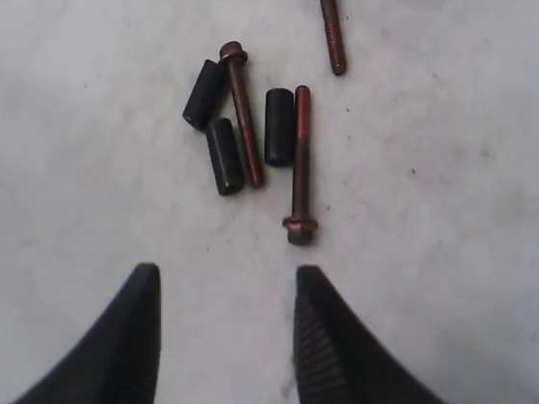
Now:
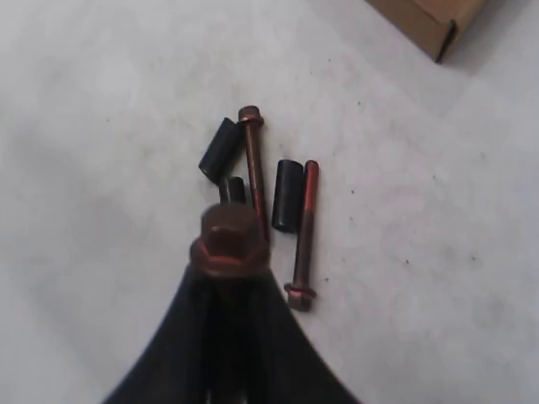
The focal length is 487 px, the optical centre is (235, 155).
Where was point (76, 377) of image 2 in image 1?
hidden
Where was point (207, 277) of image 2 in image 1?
on the gripper
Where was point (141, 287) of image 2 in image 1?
[141, 259]
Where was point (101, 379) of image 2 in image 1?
hidden
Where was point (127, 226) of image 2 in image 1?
[120, 199]
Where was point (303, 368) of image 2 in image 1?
on the gripper
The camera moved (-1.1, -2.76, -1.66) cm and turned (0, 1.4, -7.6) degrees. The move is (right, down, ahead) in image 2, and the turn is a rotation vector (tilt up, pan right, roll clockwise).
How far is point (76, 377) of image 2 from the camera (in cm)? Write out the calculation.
Match in image 1: hidden, so can't triangulate
Depth ~ 28.9 cm
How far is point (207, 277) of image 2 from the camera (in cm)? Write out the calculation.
Match in image 1: it moves with the camera, so can't triangulate
Depth ~ 10.7 cm
